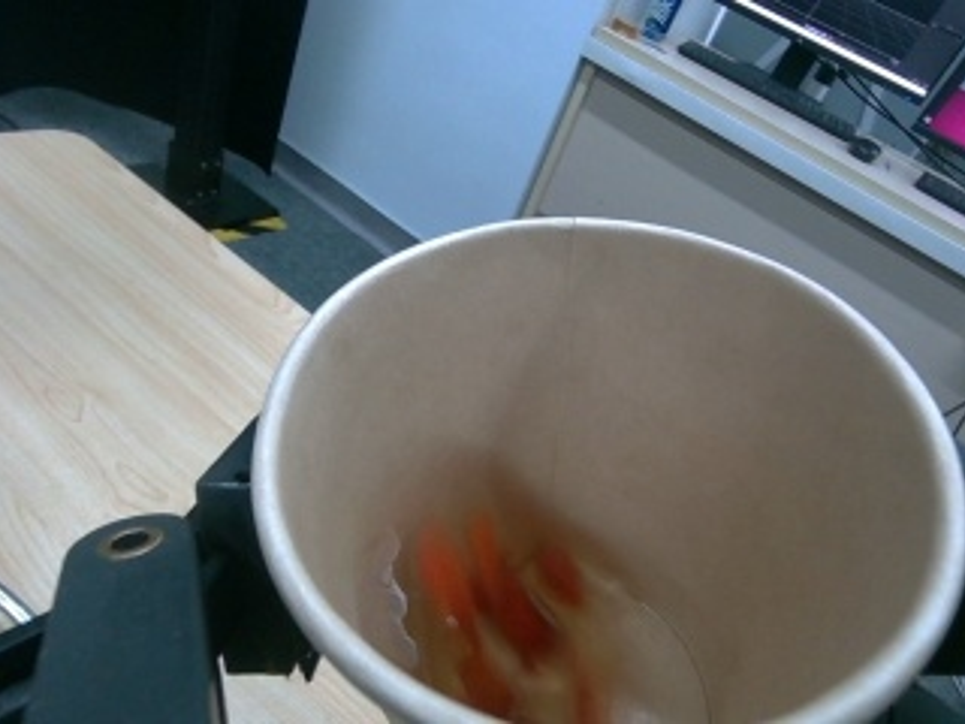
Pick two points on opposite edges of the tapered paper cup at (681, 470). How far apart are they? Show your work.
Real size ≈ 7.2 cm
Opposite edges: (251, 470), (960, 470)
Size in pixels = 960 - 251 = 709 px
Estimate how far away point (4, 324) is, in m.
0.40
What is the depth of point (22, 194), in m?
0.50
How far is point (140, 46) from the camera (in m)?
1.49
